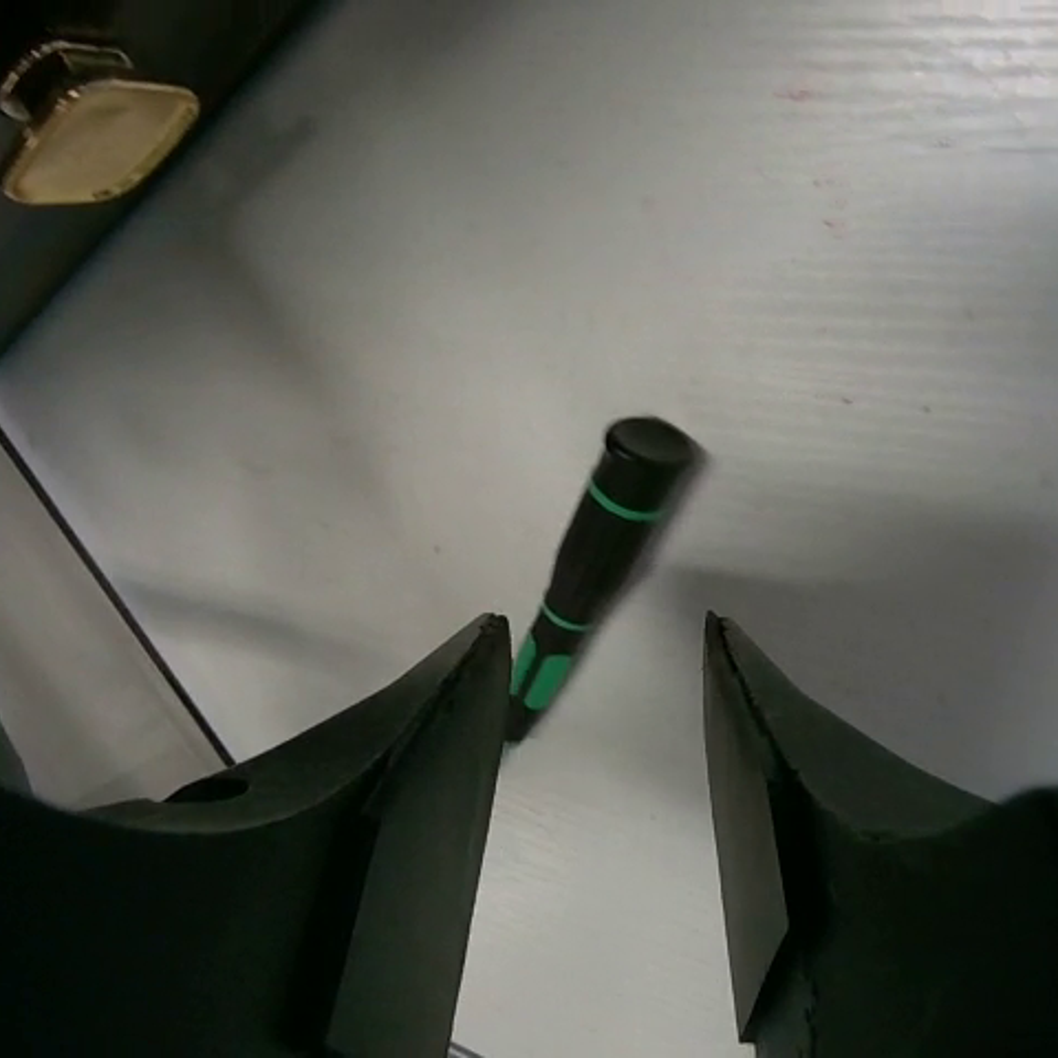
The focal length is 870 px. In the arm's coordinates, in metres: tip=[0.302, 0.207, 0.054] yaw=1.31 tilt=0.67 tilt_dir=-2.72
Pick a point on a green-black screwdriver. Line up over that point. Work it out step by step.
Green-black screwdriver: at (649, 457)
Going straight down, the gripper lands at: (700, 555)
Error right in the picture: about -0.005 m
Error up in the picture: about 0.024 m
Picture right, in the arm's axes = (cos(yaw), sin(yaw)) = (cos(1.31), sin(1.31)) = (0.258, 0.966)
Picture up, in the arm's axes = (-sin(yaw), cos(yaw)) = (-0.966, 0.258)
Move = error right * picture right + error up * picture up = -0.005 * (0.258, 0.966) + 0.024 * (-0.966, 0.258) = (-0.024, 0.001) m
Goal = tip + move = (0.302, 0.207) + (-0.024, 0.001) = (0.278, 0.208) m
Distance to move = sqrt((-0.024)^2 + 0.001^2) = 0.024 m
Already lined up (within 0.02 m)? 0.024 >= 0.02, so no
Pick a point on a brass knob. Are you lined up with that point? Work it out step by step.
Brass knob: at (100, 122)
Going straight down, the gripper lands at: (700, 555)
Error right in the picture: about -0.099 m
Error up in the picture: about 0.082 m
Picture right, in the arm's axes = (cos(yaw), sin(yaw)) = (cos(1.31), sin(1.31)) = (0.258, 0.966)
Picture up, in the arm's axes = (-sin(yaw), cos(yaw)) = (-0.966, 0.258)
Move = error right * picture right + error up * picture up = -0.099 * (0.258, 0.966) + 0.082 * (-0.966, 0.258) = (-0.105, -0.074) m
Goal = tip + move = (0.302, 0.207) + (-0.105, -0.074) = (0.197, 0.133) m
Distance to move = sqrt((-0.105)^2 + (-0.074)^2) = 0.128 m
Lined up (within 0.02 m)? 0.128 >= 0.02, so no
